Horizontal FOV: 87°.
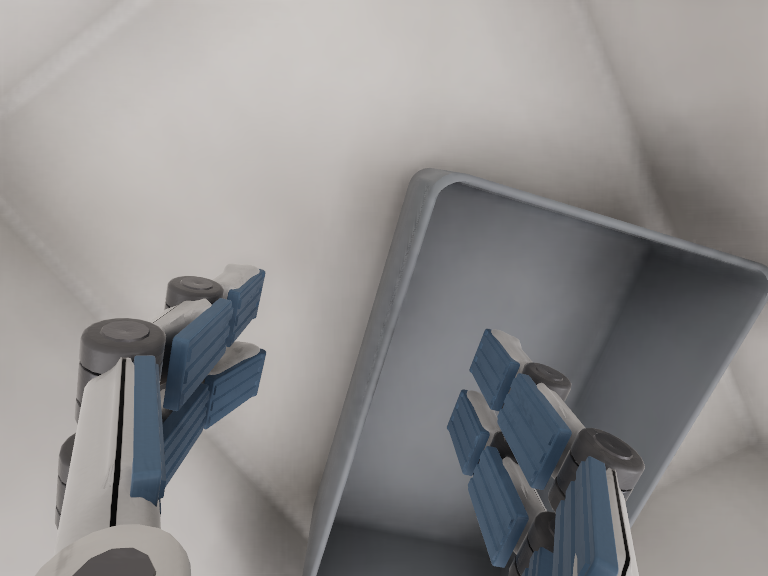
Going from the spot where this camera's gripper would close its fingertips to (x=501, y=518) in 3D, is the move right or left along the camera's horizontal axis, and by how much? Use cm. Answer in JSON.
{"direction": "right", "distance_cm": 4.1}

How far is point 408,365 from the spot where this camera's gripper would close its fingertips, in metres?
0.081

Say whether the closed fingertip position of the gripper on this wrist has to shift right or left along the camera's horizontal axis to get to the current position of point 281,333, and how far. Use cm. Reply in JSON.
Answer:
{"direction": "left", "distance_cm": 4.7}

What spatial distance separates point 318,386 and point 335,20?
0.180m

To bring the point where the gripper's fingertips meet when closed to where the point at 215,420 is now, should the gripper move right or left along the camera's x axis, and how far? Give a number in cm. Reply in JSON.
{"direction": "left", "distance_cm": 4.7}

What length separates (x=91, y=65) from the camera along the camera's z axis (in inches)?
6.91

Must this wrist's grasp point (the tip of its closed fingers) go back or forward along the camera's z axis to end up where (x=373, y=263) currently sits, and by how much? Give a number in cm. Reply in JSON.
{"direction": "forward", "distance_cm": 6.2}

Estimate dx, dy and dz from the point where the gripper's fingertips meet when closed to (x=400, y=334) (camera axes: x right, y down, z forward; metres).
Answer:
(0.017, -0.005, 0.071)

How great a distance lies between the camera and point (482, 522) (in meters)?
0.122

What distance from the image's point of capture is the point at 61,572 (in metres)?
0.041

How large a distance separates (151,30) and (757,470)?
389 mm

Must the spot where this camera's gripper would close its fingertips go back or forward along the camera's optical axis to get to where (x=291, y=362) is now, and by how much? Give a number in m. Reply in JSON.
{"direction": "forward", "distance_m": 0.077}

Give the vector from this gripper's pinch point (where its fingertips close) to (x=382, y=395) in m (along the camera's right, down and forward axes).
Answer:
(0.007, 0.030, 0.082)

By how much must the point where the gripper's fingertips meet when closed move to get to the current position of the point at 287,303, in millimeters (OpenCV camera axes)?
(-43, -22, 67)

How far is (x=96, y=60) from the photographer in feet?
0.574

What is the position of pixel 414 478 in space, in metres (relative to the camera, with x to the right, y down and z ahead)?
(0.019, 0.117, 0.247)

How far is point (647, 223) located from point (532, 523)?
0.167 metres

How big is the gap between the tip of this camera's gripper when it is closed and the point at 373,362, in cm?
0.9

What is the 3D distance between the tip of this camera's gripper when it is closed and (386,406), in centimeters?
9.3

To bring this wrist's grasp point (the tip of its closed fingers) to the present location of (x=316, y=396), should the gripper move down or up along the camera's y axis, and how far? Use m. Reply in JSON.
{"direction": "down", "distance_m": 0.032}
